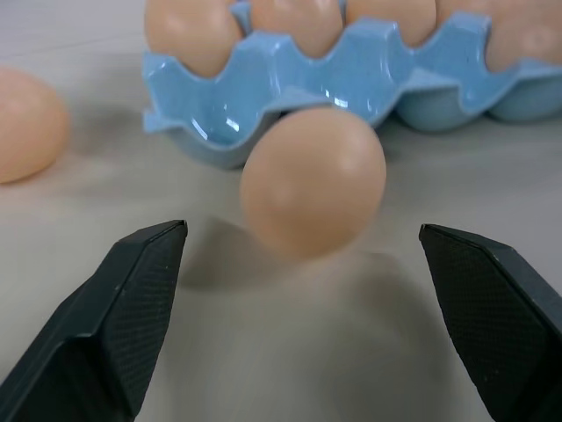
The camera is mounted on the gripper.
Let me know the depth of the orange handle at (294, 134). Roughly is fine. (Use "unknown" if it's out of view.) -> unknown
